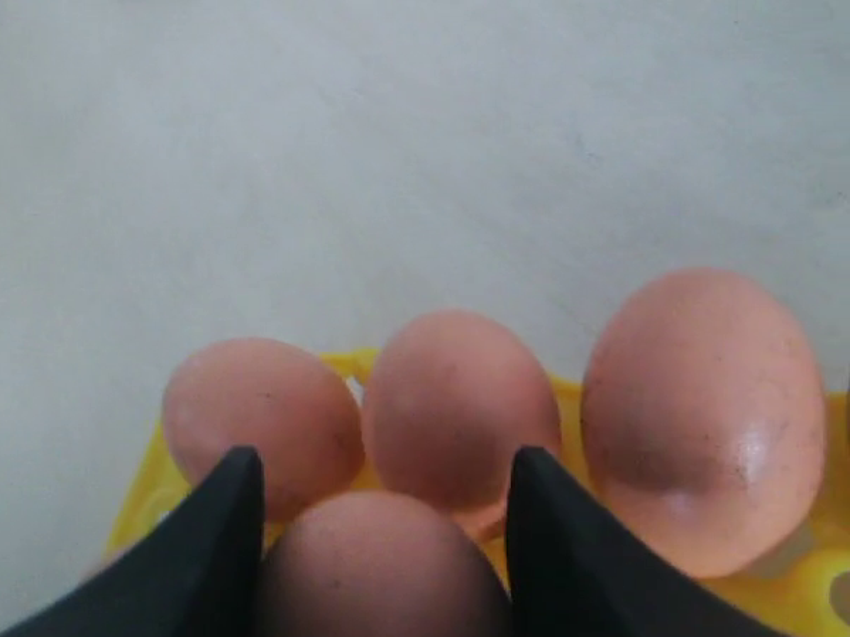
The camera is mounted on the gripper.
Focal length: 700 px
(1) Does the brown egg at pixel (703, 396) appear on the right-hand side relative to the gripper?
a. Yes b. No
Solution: a
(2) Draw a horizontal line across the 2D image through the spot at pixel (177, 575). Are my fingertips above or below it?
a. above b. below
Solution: a
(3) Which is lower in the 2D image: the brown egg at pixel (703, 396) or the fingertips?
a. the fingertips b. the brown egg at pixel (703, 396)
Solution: a
